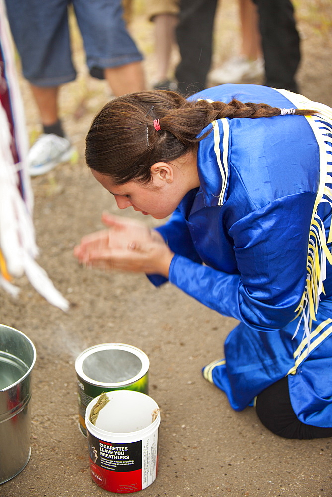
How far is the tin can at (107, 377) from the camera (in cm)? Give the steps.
Edges: (86, 349), (86, 437)
Physical size ≈ 19.3 cm
Size in the image = 437 - 349 = 88 px
Focal length ≈ 1140 px
Depth = focal length · physical size / size in the image = 1140 · 19.3 / 88 = 250.0 cm
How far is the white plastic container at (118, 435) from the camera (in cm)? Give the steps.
Edges: (122, 390), (122, 493)
Physical size ≈ 21.1 cm
Size in the image = 493 - 390 = 103 px
Depth = focal length · physical size / size in the image = 1140 · 21.1 / 103 = 233.5 cm
